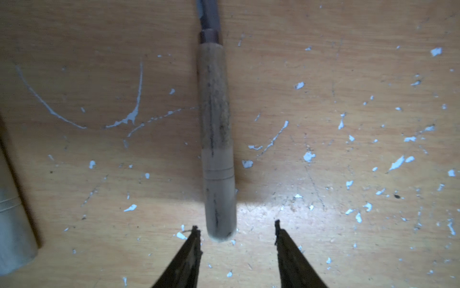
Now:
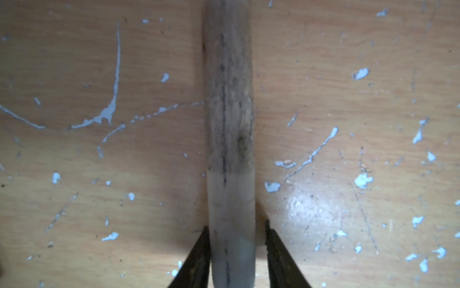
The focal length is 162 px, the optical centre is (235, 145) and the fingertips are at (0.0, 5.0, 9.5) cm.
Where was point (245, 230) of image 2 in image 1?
[227, 186]
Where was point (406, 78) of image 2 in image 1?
[328, 87]
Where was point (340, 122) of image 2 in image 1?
[289, 117]
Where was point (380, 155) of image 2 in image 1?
[318, 138]
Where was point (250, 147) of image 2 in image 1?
[228, 132]
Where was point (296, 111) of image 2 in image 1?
[259, 110]
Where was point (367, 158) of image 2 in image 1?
[310, 140]
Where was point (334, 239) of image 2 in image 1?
[293, 200]
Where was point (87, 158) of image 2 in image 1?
[116, 148]
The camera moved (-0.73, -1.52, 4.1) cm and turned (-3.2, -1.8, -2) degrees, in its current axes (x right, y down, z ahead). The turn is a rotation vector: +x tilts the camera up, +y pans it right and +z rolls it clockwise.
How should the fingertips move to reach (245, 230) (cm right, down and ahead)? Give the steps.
Match in image 1: (227, 186)
Lens distortion: small
Without the rotation = (227, 186) rotated by (3.2, 1.8, 2) degrees = (231, 176)
Parallax in y = 176 − 230 = -54 px
Pixels from centre = 176 − 145 = 31 px
Depth = (focal length × move down − pixels from centre × move ahead) / parallax = (162 × (-1.52) − 31 × 4.1) / (-54) = (-246.24 − 127.1) / (-54) = -373.34 / (-54) = 6.9 cm
Right of the camera ≈ 0.4 cm
Down from the camera ≈ 3.4 cm
From the fingertips = (right, down, depth) − fingertips = (0.4, 3.4, 6.9) − (0.0, 5.0, 9.5) = (0.4, -1.6, -2.6) cm
Between the fingers? no
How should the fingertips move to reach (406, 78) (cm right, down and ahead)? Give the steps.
Match in image 1: (328, 87)
Lens distortion: small
Without the rotation = (328, 87) rotated by (3.2, 1.8, 2) degrees = (339, 79)
Parallax in x = 339 − 406 = -67 px
Pixels from centre = 339 − 235 = 104 px
Depth = (focal length × move right − pixels from centre × move ahead) / parallax = (162 × (-0.73) − 104 × 4.1) / (-67) = (-118.26 − 426.4) / (-67) = -544.66 / (-67) = 8.1 cm
Right of the camera ≈ 8.6 cm
Down from the camera ≈ -3.2 cm
From the fingertips = (right, down, depth) − fingertips = (8.6, -3.2, 8.1) − (0.0, 5.0, 9.5) = (8.6, -8.2, -1.4) cm
Between the fingers? no
